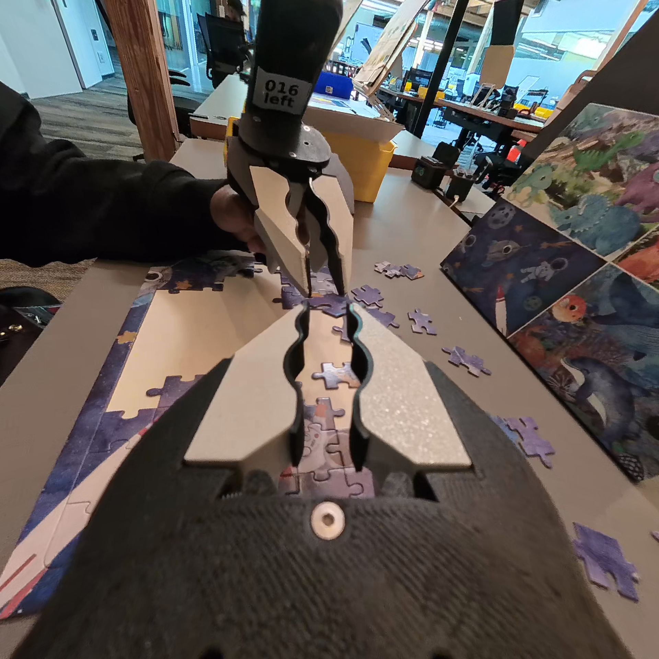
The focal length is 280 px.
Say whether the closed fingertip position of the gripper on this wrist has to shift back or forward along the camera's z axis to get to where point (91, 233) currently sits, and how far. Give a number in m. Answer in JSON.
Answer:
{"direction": "forward", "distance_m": 0.131}

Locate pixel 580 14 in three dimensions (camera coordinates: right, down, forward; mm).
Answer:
(3986, -4987, 4384)

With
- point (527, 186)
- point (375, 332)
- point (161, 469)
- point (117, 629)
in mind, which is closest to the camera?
point (117, 629)

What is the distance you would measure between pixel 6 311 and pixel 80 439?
22.9 cm

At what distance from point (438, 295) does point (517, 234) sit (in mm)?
110

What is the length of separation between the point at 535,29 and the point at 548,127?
7365 millimetres

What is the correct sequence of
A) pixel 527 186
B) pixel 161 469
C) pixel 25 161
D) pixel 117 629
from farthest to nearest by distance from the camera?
pixel 527 186, pixel 25 161, pixel 161 469, pixel 117 629

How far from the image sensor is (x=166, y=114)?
151.2 centimetres

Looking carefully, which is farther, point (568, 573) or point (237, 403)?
point (237, 403)

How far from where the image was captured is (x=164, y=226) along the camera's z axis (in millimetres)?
290

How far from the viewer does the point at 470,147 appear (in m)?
3.637

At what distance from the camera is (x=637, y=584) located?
0.554 feet

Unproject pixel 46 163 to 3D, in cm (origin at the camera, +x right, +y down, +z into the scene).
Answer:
(-27.7, -16.2, 27.0)

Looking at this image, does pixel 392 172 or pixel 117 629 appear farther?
pixel 392 172

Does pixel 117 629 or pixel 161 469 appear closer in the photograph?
pixel 117 629

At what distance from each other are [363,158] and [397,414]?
52.6 cm

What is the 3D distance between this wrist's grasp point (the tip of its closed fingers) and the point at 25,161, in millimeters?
341

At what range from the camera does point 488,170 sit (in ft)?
2.041

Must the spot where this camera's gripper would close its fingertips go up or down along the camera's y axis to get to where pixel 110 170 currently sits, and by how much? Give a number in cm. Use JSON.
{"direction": "up", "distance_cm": 14.7}

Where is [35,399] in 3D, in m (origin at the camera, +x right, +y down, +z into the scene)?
(-0.197, 0.047, 0.185)

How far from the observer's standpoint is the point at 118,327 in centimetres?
23.7

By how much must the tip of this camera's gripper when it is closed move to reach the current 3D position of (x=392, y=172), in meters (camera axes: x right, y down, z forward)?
(0.170, -0.411, 0.598)

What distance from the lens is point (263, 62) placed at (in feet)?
0.596

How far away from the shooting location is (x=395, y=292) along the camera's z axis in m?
0.349

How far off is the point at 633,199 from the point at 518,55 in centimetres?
701.7

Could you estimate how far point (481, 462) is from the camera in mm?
63

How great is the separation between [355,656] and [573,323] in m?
0.332
